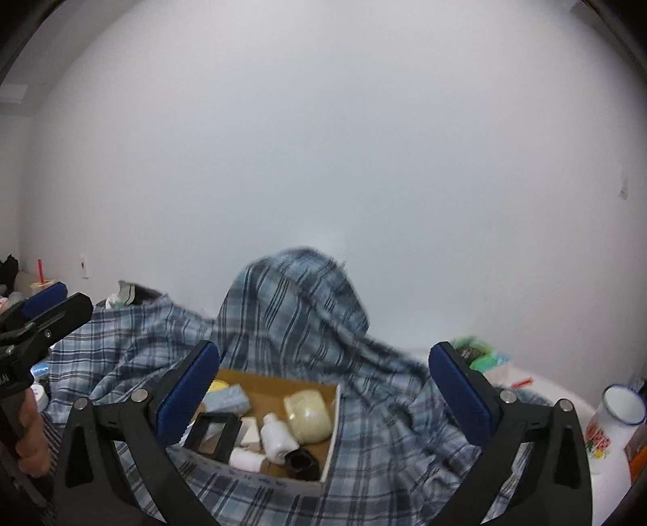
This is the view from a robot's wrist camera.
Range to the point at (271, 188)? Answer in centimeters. 50.8 cm or so.
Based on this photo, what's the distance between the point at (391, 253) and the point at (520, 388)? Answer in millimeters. Straight line: 377 mm.
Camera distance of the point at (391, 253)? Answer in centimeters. 50.2 cm from the camera.
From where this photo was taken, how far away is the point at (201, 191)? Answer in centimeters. 52.9 cm.
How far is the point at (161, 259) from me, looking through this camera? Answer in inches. The camera is 22.9 in from the point at (161, 259).
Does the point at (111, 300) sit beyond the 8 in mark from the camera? yes
